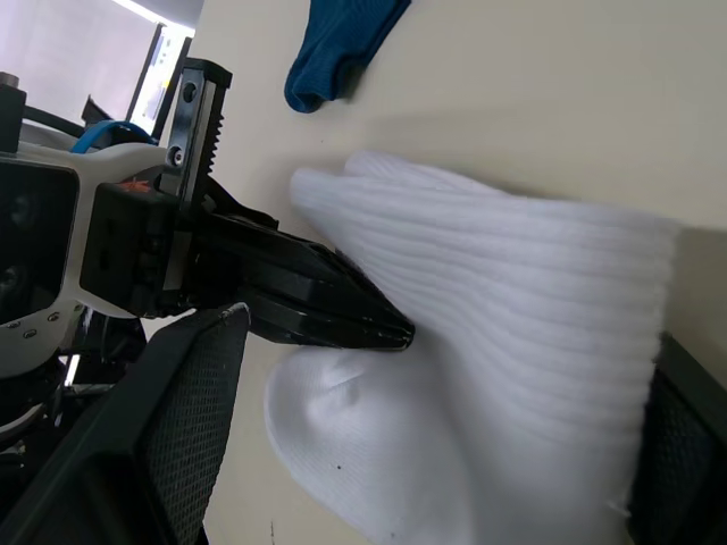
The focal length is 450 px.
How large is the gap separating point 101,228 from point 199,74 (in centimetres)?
5.4

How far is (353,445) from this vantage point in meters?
0.118

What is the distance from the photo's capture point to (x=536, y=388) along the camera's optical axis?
0.072 meters

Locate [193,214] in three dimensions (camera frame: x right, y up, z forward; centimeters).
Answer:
(-5.1, 1.7, 13.6)

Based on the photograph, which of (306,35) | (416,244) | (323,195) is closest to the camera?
(416,244)

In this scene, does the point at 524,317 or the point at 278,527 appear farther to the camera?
the point at 278,527

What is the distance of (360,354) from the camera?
0.429 ft

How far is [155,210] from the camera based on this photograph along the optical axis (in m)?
0.128

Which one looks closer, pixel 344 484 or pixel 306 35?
pixel 344 484

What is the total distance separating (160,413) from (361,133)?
16.3 centimetres

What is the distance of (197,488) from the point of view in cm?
7.1

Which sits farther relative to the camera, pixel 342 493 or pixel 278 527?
pixel 278 527

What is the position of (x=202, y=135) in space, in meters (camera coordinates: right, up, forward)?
(-0.047, 0.039, 0.131)

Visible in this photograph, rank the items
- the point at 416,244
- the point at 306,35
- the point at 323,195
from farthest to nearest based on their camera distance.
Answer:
the point at 306,35
the point at 323,195
the point at 416,244

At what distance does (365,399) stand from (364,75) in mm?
153

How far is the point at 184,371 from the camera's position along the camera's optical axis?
0.067 m

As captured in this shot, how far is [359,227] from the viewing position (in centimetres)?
12.7

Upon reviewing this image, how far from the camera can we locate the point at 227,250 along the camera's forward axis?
13.7cm

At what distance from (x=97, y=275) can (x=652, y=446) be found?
145 millimetres

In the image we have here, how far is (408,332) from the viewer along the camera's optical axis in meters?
0.118

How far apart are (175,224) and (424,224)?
7.6cm

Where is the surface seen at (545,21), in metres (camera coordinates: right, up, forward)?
(0.056, 0.075, 0.135)

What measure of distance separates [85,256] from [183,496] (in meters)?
0.099
